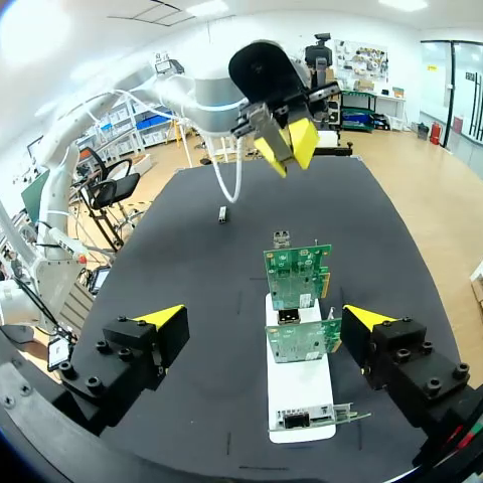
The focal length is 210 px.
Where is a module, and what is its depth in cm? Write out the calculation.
Pixel: (298, 277)
Endpoints: (268, 281), (329, 275)
Size in pixels = sqrt((329 - 268)^2 + (281 - 275)^2) = 61 px
True size ≈ 6.7 cm
Distance from the camera = focal length * true size / size in pixels = 210 * 6.7 / 61 = 23.1 cm
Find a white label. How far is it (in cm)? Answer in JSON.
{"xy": [304, 299], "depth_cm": 25.6}
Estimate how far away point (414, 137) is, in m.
3.14
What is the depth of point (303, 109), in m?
0.18
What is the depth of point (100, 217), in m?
1.24
